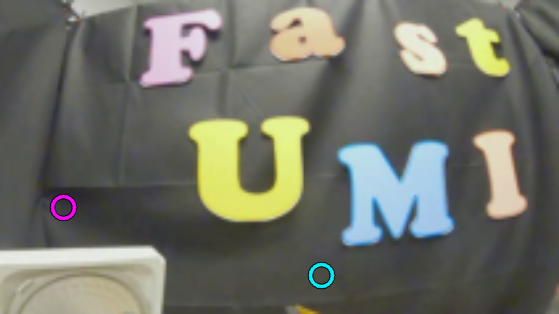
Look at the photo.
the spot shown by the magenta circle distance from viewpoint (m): 0.908
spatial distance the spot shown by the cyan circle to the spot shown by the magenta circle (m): 0.865
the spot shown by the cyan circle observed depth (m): 0.849
